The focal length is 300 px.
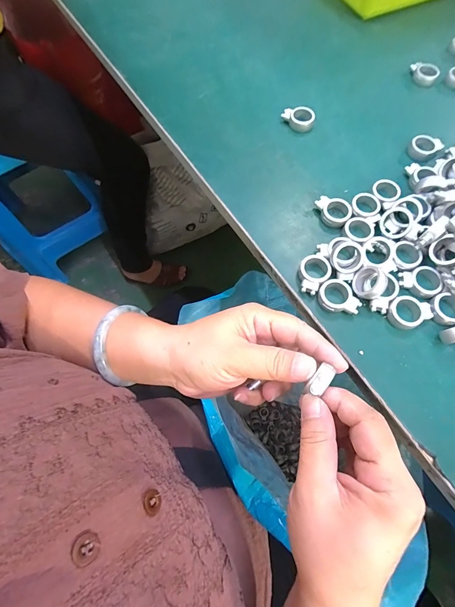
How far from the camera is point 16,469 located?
5.83 inches

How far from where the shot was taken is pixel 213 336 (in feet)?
0.678

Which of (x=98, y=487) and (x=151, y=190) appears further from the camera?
(x=151, y=190)

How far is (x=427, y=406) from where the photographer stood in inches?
8.26

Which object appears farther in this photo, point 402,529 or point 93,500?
point 93,500

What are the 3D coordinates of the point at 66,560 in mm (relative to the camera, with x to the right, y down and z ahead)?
(-76, 123, 147)

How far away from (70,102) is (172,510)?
720 millimetres

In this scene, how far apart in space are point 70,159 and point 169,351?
0.696 meters

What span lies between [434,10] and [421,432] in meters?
0.539

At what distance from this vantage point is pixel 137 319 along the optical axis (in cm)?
24.8

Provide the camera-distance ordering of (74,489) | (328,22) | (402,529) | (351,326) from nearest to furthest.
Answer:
1. (402,529)
2. (74,489)
3. (351,326)
4. (328,22)

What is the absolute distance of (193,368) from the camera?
0.665 feet

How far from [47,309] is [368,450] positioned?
0.266 meters

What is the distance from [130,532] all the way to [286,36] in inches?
19.83

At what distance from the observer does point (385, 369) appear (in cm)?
22.1

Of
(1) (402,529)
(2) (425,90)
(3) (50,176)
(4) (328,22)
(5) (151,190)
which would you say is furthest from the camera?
(3) (50,176)

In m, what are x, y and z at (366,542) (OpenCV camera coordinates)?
(0.066, 0.114, 0.138)

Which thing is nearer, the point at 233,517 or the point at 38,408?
the point at 38,408

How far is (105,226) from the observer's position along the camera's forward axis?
96.8 centimetres

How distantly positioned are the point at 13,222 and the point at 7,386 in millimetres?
886

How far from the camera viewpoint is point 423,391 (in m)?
0.214

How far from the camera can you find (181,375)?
8.38 inches

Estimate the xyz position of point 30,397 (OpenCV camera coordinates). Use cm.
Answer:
(-11.0, 5.3, 17.6)
